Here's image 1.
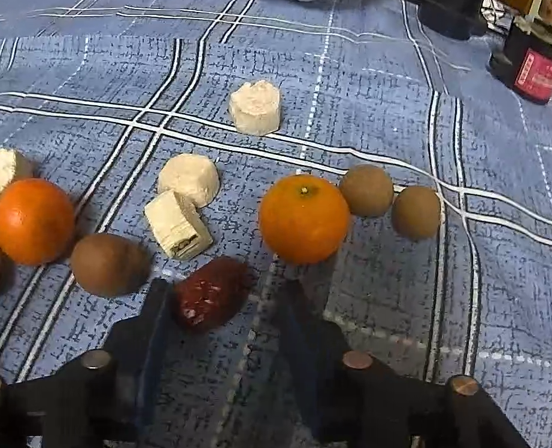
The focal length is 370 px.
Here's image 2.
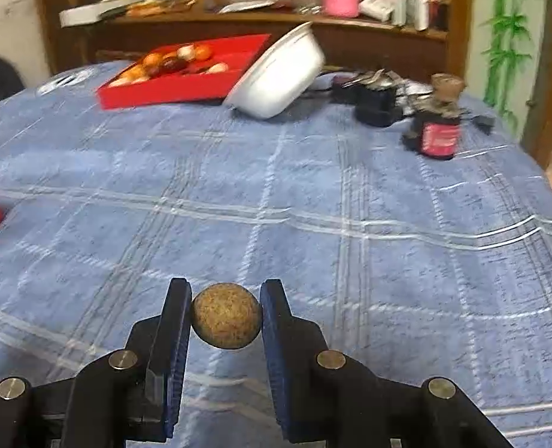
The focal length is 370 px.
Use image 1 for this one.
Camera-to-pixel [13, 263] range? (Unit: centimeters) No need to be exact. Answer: 12cm.
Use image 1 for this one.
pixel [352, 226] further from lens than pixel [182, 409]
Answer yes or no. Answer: Yes.
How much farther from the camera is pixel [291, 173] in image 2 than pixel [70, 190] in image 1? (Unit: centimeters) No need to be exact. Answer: 19cm.
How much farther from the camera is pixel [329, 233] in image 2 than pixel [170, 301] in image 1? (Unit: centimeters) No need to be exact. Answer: 17cm.
